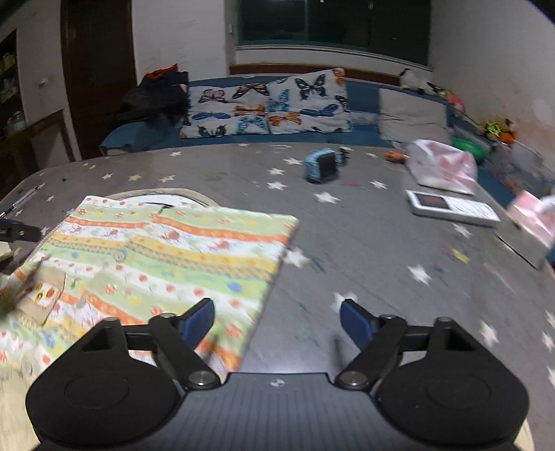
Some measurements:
Input: What's the range from the camera to the point at <84, 255>, in mm? Answer in JSON.
Output: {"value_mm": 247}
Input: Of the point at <267, 96> and the point at <224, 209>, which has the smaller depth? Answer in JSON.
Output: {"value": "point at <224, 209>"}
Input: The point at <491, 218> and the point at <166, 341>: which is further from the camera? Answer in JSON.
Output: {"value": "point at <491, 218>"}
Input: Between the point at <420, 178> and the point at <224, 209>, what's the distance, in mm? Answer in JSON.
Output: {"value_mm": 314}
Input: Quick check: how far is the point at <267, 96> from the point at <84, 255>, in mm? Answer in JSON.
Output: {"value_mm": 1690}
